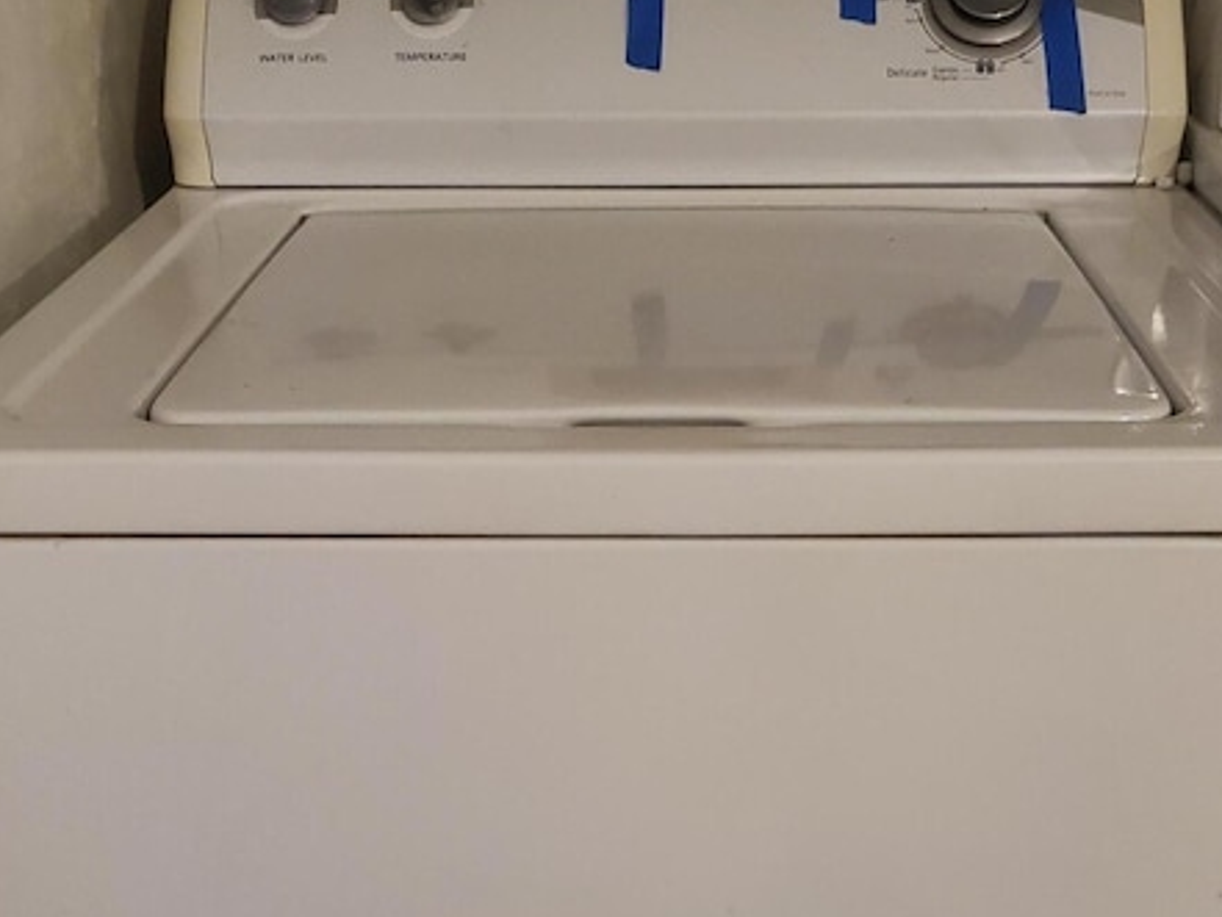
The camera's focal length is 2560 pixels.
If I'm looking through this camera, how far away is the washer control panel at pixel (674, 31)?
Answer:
5.3 feet
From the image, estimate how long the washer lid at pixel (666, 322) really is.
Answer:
1.6 feet
